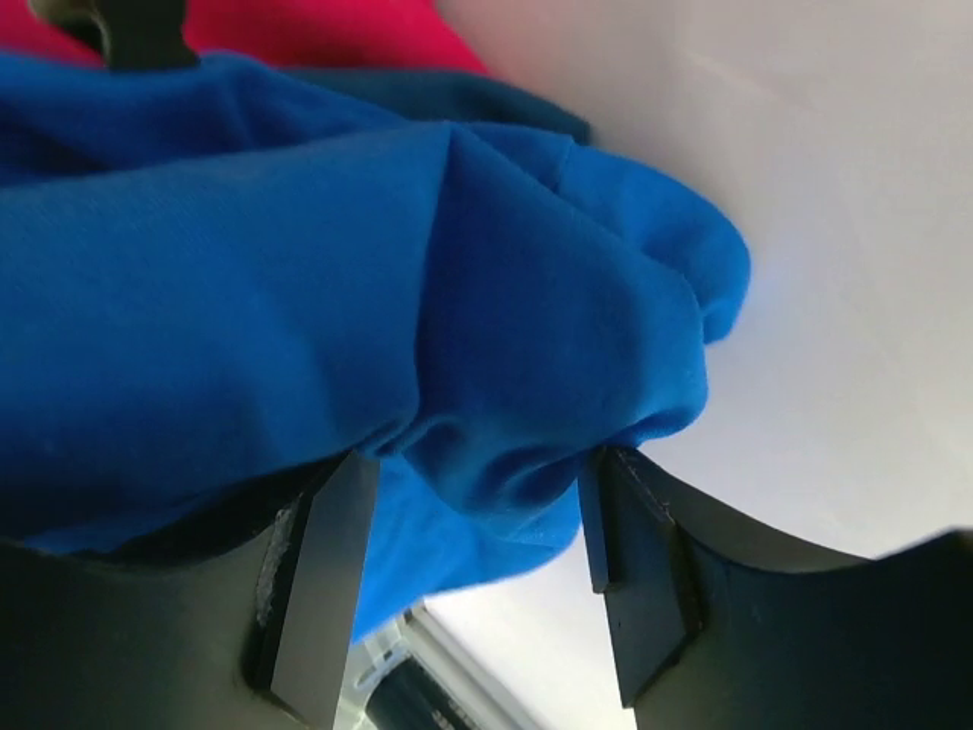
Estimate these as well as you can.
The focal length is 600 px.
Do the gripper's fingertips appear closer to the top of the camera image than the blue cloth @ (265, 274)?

Nope.

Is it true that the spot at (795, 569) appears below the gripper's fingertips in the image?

Yep.

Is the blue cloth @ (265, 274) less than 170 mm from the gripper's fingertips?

Yep.

